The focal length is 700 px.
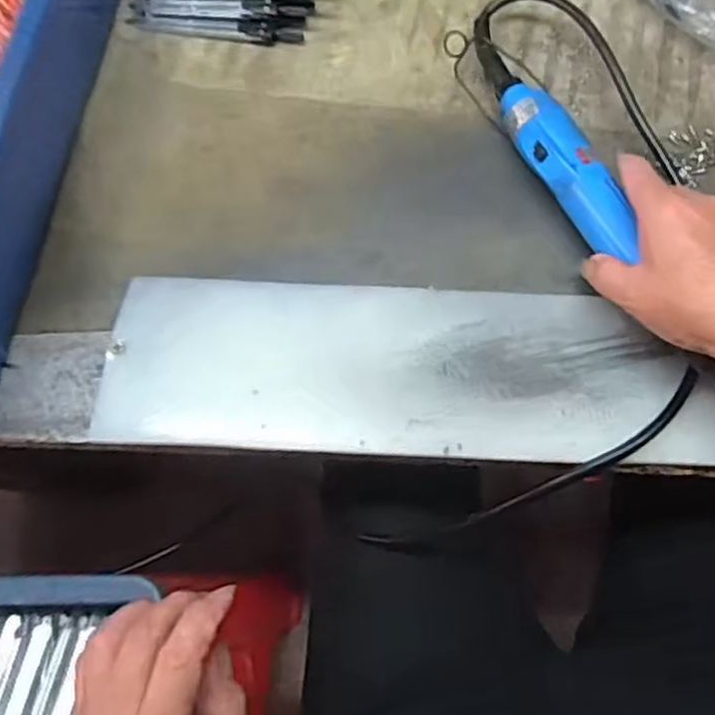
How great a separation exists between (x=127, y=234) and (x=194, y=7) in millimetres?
163

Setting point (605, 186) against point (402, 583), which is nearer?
point (605, 186)

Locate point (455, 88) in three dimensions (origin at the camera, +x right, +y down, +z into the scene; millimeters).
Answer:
(64, -175, 443)

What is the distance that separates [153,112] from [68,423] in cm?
19.8

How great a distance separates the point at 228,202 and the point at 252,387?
0.120 m

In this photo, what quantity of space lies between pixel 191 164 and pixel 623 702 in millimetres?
414

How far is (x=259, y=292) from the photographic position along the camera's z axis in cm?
41.1

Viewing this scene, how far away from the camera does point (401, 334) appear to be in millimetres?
390

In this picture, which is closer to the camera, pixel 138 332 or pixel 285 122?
pixel 138 332

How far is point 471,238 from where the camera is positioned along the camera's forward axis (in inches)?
15.89

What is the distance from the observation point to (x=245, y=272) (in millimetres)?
417

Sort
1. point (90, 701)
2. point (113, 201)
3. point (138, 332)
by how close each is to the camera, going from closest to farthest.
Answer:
point (90, 701) < point (138, 332) < point (113, 201)

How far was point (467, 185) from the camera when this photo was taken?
415 millimetres

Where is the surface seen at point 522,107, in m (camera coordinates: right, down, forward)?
(0.098, -0.148, 0.397)

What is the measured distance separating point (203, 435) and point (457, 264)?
16.5cm

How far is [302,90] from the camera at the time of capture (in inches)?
18.15

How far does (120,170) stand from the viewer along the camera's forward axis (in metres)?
0.455

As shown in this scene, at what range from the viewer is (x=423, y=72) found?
0.453 metres

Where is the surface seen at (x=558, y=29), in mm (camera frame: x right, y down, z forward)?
(135, -223, 449)

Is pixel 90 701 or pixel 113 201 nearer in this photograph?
pixel 90 701

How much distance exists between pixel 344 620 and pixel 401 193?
10.29 inches

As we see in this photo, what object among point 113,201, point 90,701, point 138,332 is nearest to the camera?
point 90,701

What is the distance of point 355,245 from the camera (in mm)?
418
